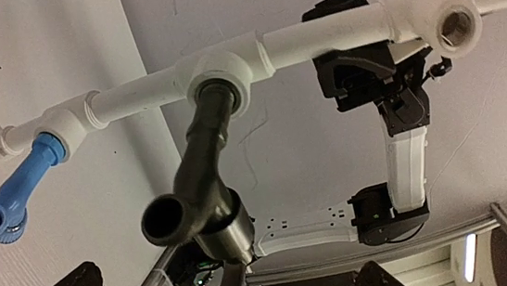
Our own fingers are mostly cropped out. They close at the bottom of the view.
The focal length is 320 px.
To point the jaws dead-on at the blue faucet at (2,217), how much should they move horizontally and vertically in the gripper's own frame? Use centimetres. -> Shift 13.8 centimetres left and 2.9 centimetres down.
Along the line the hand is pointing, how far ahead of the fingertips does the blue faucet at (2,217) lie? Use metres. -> 0.046 metres forward.
